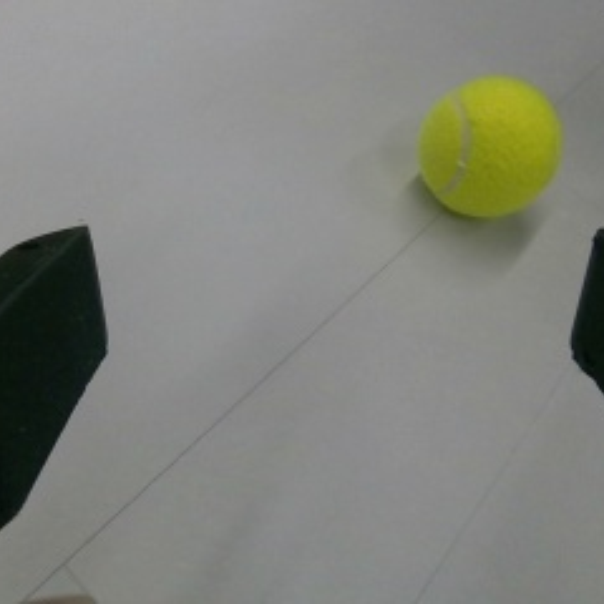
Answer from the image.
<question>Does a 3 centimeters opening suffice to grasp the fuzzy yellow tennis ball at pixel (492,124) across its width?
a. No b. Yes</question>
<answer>a</answer>
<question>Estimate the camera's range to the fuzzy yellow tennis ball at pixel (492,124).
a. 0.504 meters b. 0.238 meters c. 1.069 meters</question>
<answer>b</answer>
